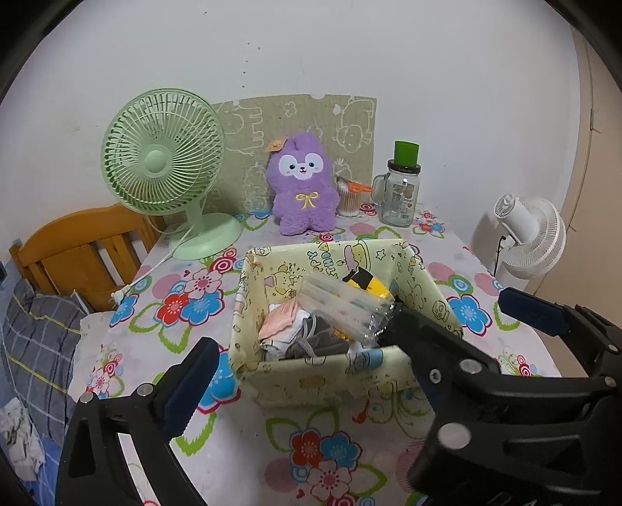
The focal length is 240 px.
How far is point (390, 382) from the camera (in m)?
0.20
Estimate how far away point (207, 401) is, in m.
0.22
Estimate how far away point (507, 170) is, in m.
0.58
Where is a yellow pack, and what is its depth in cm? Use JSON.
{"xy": [369, 286], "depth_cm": 23.5}
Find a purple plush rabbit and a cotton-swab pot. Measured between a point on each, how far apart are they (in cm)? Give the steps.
Purple plush rabbit: pixel (303, 187), depth ~ 44.7 cm
Cotton-swab pot: pixel (350, 199), depth ~ 52.1 cm
Offset across the image ~ 10.3 cm
Depth offset = 52.1 - 44.7 = 7.4 cm
Total distance = sqrt(offset across the image**2 + depth offset**2) = sqrt(10.3**2 + 7.4**2) = 12.7 cm
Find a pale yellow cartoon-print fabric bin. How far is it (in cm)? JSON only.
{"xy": [323, 374], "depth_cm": 16.0}
